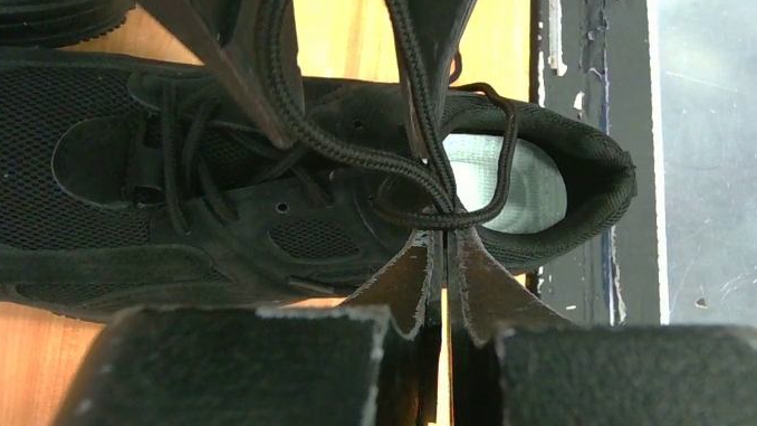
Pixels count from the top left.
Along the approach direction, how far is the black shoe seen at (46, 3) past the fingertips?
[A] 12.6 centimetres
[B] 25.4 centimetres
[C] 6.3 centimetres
C
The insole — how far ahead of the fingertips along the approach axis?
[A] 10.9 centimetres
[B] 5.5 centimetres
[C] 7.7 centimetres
B
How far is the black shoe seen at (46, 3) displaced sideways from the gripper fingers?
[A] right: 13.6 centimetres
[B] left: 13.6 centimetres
B
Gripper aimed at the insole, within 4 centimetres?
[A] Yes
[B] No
B
